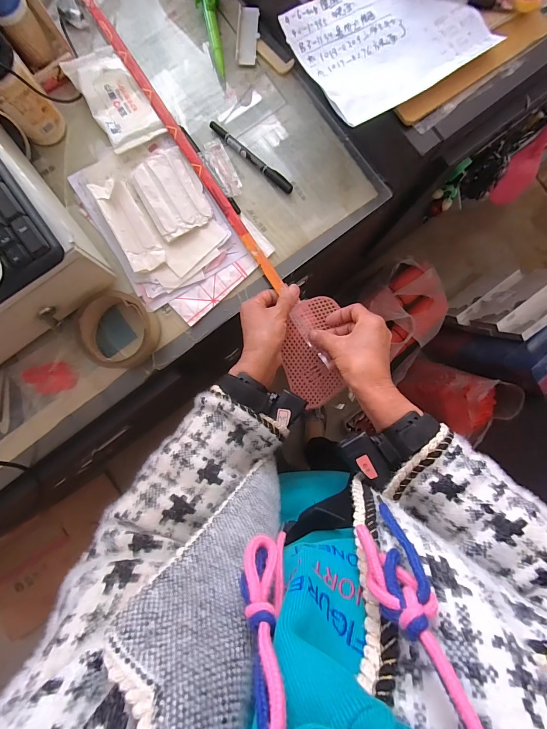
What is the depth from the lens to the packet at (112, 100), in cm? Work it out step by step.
Edges: (85, 55), (143, 144)
True size across the line of sight ≈ 13.8 cm
Apparent size = √((143 − 85)² + (144 − 55)²) = 106 px
Focal length ≈ 330 px
Depth = focal length × true size ÷ apparent size = 330 × 13.8 ÷ 106 = 43.0 cm
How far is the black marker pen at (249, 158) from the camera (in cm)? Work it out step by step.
Edges: (209, 124), (292, 191)
True size across the line of sight ≈ 14.3 cm
Apparent size = √((292 − 209)² + (191 − 124)²) = 107 px
Depth = focal length × true size ÷ apparent size = 330 × 14.3 ÷ 107 = 44.1 cm
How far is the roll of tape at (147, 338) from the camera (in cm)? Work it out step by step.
Edges: (77, 328), (161, 328)
True size across the line of sight ≈ 10.3 cm
Apparent size = 161 − 77 = 84 px
Depth = focal length × true size ÷ apparent size = 330 × 10.3 ÷ 84 = 40.5 cm
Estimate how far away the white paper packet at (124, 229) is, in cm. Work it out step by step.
Edges: (106, 181), (155, 269)
True size across the line of sight ≈ 12.8 cm
Apparent size = √((155 − 106)² + (269 − 181)²) = 101 px
Depth = focal length × true size ÷ apparent size = 330 × 12.8 ÷ 101 = 41.8 cm
